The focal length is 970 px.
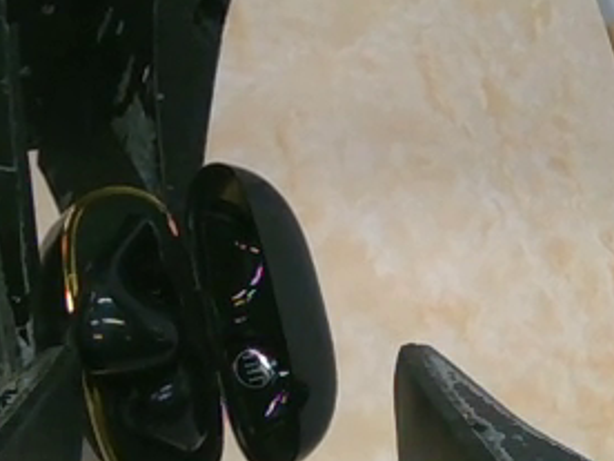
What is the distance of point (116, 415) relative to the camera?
15.2 centimetres

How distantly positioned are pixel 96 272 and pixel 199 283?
17 millimetres

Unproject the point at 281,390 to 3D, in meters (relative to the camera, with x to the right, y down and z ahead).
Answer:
(-0.004, 0.025, 0.151)

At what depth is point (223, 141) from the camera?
23.62 inches

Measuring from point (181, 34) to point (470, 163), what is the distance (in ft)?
1.69

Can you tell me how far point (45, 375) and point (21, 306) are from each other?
42 mm

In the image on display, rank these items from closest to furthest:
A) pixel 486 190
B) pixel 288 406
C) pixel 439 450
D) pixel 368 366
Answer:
pixel 439 450
pixel 288 406
pixel 368 366
pixel 486 190

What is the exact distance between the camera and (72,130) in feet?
0.67

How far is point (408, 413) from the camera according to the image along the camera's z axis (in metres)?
0.14

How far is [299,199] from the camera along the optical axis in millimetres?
607

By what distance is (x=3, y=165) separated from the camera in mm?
162

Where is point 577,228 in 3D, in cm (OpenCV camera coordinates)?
(19.1, -0.2, 69.4)

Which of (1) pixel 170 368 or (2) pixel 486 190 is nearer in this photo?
(1) pixel 170 368

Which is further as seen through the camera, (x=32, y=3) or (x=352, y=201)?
(x=352, y=201)

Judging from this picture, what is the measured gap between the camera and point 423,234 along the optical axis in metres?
0.64

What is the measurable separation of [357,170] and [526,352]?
0.532 feet

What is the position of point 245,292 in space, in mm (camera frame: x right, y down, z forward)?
(-10, 10, 156)

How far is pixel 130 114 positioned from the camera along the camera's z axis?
187 millimetres

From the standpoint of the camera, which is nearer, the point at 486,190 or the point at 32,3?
the point at 32,3

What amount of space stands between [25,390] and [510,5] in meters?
0.69

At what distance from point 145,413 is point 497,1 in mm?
657

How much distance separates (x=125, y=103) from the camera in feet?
0.61

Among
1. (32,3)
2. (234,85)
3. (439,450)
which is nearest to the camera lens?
(439,450)
